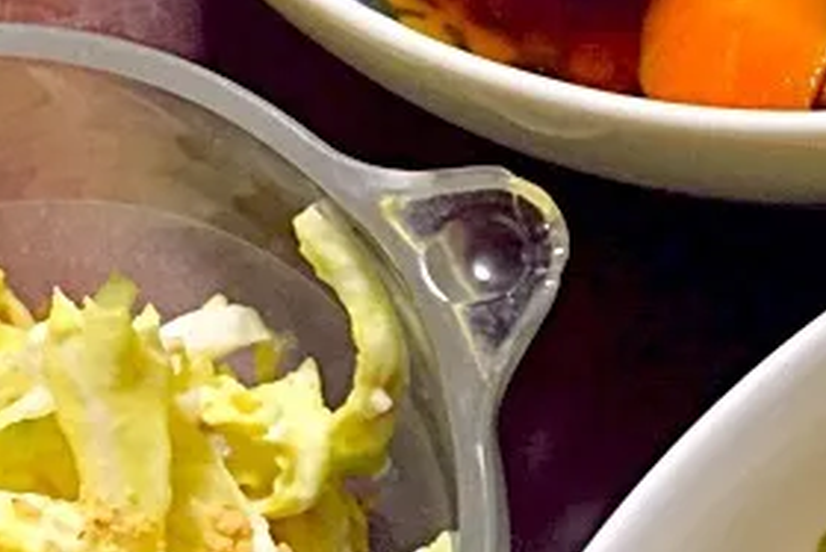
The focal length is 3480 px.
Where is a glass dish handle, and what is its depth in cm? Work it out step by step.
Location: (482, 255)
Edge pixels: (438, 172), (526, 349)
Apparent span = √((526 − 438)² + (349 − 172)²) = 198 px
True span ≈ 1.8 cm
Depth = focal length × true span ÷ apparent span = 3480 × 1.8 ÷ 198 = 31.6 cm
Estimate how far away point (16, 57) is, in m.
0.34
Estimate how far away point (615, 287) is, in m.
0.34
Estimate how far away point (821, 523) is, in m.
0.33
